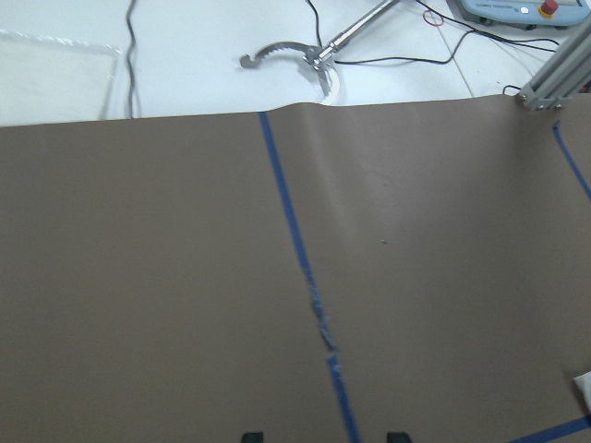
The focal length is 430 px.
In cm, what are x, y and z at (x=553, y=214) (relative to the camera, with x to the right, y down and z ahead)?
(31.6, -1.1, 52.6)

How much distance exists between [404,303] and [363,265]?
5.6 centimetres

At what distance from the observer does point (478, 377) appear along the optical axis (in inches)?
16.54

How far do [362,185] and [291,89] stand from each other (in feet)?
0.863

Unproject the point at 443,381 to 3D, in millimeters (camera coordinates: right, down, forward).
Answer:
(142, 151, 412)

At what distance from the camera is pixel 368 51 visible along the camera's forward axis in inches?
29.43

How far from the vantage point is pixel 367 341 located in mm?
415

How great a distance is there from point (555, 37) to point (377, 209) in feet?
2.228

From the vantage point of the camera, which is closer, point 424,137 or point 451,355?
point 451,355

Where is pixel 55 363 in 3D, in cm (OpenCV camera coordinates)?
(-20.0, 11.6, 35.7)

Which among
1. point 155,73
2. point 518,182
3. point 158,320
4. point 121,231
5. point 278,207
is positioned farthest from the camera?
point 155,73

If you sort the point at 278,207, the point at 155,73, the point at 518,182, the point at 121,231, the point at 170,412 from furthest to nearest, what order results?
the point at 155,73 → the point at 518,182 → the point at 278,207 → the point at 121,231 → the point at 170,412

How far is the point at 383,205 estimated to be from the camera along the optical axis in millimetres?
486

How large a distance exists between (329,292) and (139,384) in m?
0.190

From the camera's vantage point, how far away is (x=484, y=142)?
55.6cm

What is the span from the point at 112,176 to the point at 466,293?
0.390 meters

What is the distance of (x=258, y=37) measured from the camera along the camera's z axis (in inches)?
28.00

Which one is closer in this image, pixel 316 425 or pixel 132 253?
pixel 316 425

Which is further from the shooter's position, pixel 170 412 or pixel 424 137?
pixel 424 137

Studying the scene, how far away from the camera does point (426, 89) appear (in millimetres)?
732

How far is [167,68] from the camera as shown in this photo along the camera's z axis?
0.641 metres

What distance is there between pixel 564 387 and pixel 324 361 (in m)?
0.249

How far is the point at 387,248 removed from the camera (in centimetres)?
46.3
